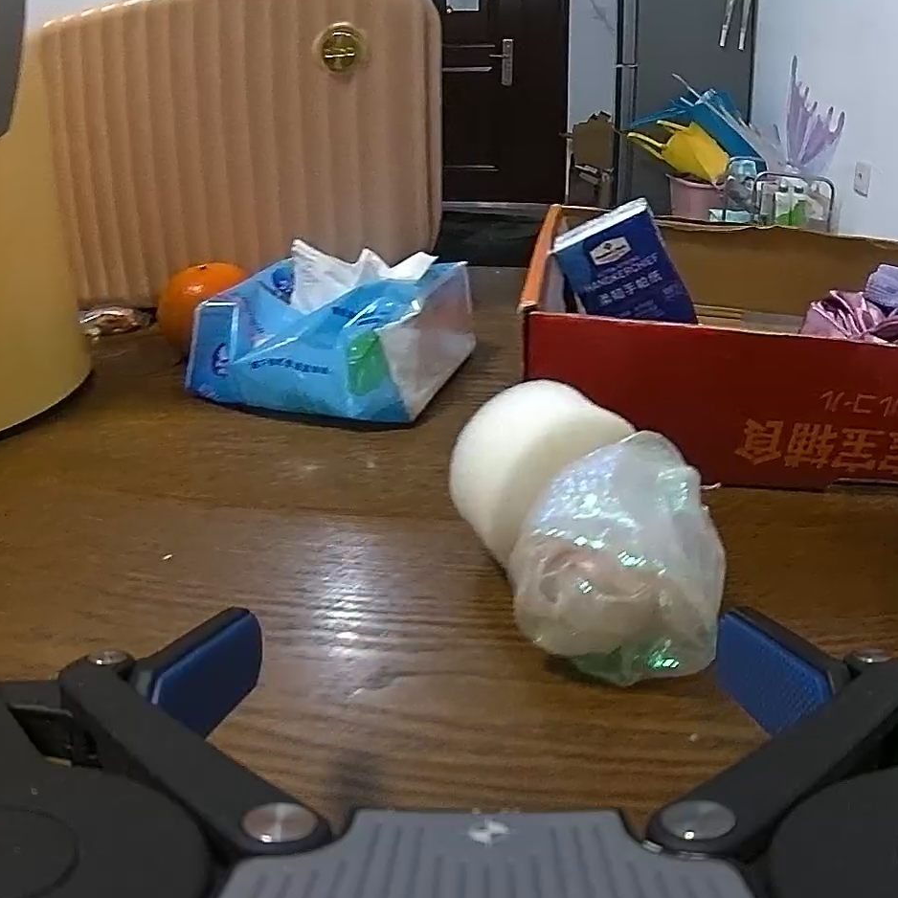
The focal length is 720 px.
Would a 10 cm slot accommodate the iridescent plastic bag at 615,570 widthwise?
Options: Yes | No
Yes
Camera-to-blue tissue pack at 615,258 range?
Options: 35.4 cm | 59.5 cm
35.4 cm
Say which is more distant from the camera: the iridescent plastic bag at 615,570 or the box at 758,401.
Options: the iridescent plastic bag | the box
the box
